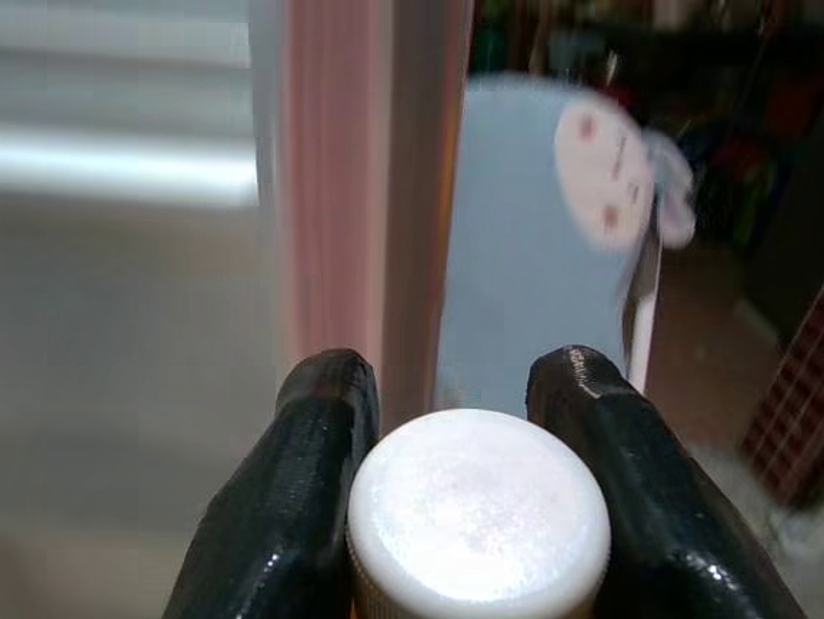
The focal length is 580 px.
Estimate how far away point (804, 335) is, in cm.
105.7
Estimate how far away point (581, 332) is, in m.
0.596
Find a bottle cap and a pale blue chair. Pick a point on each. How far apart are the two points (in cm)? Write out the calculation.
Bottle cap: at (479, 523), depth ≈ 6.0 cm
Pale blue chair: at (541, 243), depth ≈ 59.3 cm
Gap across the image ≈ 17.1 cm
Depth gap = 59.3 − 6.0 = 53.3 cm
Distance = √(gap across the image² + depth gap²) = √(17.1² + 53.3²) = 56.0 cm
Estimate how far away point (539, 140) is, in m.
0.587
